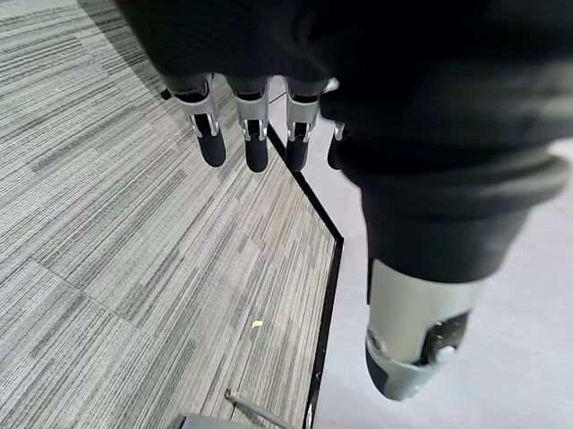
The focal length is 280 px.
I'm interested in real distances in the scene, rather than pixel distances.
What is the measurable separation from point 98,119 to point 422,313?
0.809 metres

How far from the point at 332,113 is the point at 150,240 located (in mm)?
719

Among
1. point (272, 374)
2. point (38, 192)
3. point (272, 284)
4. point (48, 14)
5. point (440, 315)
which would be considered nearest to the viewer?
point (440, 315)

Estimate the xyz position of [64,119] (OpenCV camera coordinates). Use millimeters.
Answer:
(-488, -240, 602)

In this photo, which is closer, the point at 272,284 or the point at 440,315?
the point at 440,315

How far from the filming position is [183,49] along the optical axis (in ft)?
0.245

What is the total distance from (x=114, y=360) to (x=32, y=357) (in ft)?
0.443

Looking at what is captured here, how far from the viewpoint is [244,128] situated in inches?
6.11

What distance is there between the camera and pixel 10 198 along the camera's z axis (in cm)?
49.2

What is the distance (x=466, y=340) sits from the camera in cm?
94.8

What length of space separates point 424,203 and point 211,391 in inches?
32.19

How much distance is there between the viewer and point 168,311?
26.99 inches

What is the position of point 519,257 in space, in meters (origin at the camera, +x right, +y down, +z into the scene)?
(0.865, 0.104, 1.065)

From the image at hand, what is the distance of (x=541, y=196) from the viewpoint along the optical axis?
2.79 inches

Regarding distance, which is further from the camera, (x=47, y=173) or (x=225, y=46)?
(x=47, y=173)

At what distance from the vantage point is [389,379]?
126 millimetres

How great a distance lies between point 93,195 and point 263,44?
2.264ft

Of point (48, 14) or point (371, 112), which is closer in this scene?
point (371, 112)

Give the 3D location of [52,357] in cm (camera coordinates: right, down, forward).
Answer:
(-41.8, 22.1, 48.7)

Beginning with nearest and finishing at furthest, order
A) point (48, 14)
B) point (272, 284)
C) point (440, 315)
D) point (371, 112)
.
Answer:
point (371, 112) → point (440, 315) → point (48, 14) → point (272, 284)

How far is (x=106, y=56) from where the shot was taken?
71.9 centimetres

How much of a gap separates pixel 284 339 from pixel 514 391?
2.318 ft

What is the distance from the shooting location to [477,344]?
92.7 cm
